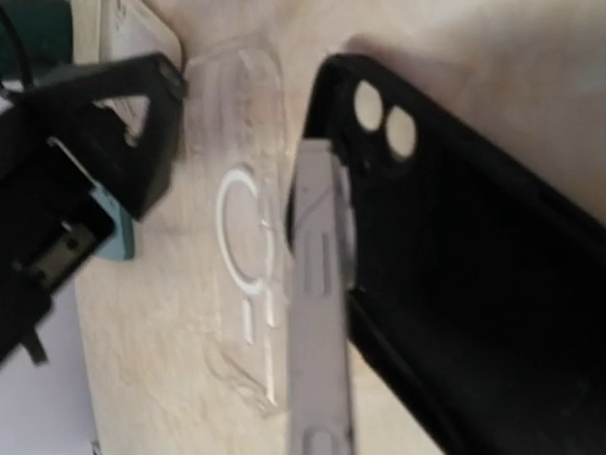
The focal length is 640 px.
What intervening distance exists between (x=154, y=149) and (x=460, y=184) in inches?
4.27

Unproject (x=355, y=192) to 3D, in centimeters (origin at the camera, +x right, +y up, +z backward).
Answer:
(1.7, 1.1, -20.1)

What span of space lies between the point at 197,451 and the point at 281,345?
6.24 inches

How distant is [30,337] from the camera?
0.693 ft

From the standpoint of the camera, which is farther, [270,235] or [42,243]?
[270,235]

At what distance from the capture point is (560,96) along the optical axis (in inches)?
5.25

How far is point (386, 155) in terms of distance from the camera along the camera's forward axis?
18.7 centimetres

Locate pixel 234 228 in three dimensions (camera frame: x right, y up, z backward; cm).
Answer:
(-3.1, -0.1, -29.1)

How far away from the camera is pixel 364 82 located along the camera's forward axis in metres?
0.19

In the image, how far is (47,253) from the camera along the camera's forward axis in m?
0.24

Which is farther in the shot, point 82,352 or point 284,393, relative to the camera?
point 82,352

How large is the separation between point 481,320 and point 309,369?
86 mm

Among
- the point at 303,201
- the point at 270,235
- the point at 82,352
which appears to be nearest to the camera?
the point at 303,201

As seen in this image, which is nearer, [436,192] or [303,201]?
[303,201]

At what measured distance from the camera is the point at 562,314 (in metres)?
0.14

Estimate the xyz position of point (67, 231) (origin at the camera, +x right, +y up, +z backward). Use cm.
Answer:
(-9.4, -0.2, -24.9)

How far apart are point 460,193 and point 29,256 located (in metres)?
0.16

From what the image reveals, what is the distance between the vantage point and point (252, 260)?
27.8cm

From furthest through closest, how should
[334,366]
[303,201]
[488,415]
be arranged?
1. [488,415]
2. [303,201]
3. [334,366]

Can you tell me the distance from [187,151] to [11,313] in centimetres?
15.0

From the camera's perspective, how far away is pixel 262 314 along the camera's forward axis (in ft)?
0.90

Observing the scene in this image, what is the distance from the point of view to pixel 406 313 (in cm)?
18.4
